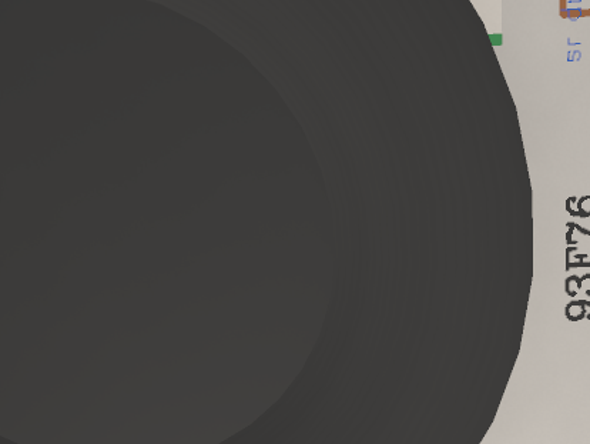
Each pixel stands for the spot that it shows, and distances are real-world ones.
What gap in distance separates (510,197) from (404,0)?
2.08 inches

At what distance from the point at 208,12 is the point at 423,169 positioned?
67mm

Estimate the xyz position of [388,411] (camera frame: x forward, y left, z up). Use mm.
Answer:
(174, -26, -52)

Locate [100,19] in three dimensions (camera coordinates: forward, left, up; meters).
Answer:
(0.171, 0.049, 0.052)

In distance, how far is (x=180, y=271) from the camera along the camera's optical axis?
0.599 ft

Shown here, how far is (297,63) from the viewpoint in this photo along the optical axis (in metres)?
0.163

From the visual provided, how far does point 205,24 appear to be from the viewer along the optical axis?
0.549ft

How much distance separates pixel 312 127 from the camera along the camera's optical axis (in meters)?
0.168

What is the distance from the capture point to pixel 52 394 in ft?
0.645

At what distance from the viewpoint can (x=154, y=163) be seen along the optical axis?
0.581 ft

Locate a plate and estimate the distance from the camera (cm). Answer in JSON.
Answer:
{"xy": [193, 227], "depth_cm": 17.9}

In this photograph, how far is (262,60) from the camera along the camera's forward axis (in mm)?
166

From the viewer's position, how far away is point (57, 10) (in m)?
0.172
